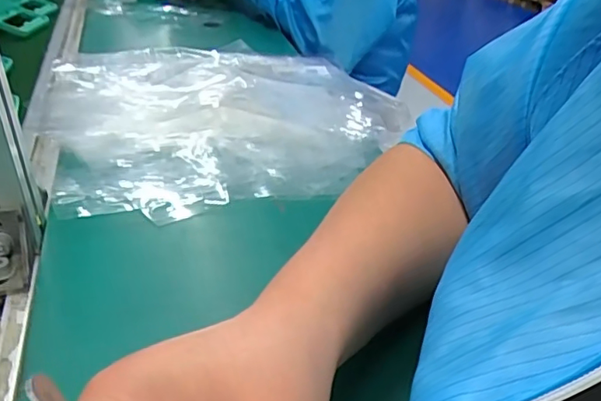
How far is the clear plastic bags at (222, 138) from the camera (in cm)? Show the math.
Edge pixels: (39, 126), (407, 126)
Actual size: about 40.1 cm
Size in the image = 407 - 39 = 368 px
Focal length: about 540 px
Depth = focal length * actual size / size in the image = 540 * 40.1 / 368 = 58.8 cm
